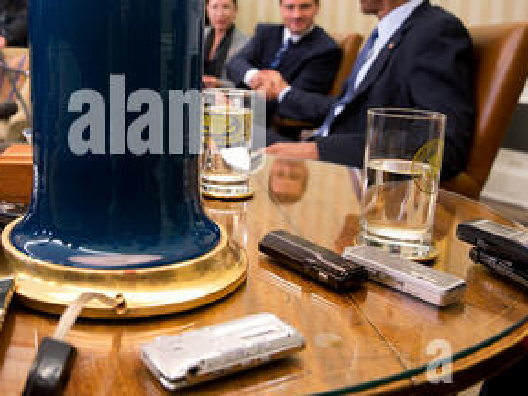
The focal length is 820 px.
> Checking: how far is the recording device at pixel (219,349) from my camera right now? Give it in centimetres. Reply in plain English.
The range from the camera to the recording device at pixel (219,349) is 49.1 cm.
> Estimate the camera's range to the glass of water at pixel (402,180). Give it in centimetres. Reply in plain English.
The camera's distance to the glass of water at pixel (402,180) comes out to 66.9 cm.
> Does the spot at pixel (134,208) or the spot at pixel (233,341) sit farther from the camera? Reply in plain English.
From the camera's viewpoint, the farther of the spot at pixel (134,208) and the spot at pixel (233,341) is the spot at pixel (134,208).
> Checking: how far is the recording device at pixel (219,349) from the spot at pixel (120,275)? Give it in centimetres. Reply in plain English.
The recording device at pixel (219,349) and the spot at pixel (120,275) sit about 9.4 cm from each other.
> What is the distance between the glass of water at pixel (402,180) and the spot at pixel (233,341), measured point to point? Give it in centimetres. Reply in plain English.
The straight-line distance between the glass of water at pixel (402,180) and the spot at pixel (233,341) is 24.5 cm.
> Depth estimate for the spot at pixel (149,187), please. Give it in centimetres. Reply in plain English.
The spot at pixel (149,187) has a depth from the camera of 57.8 cm.
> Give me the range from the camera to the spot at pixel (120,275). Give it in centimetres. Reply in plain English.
The estimated depth of the spot at pixel (120,275) from the camera is 55.2 cm.
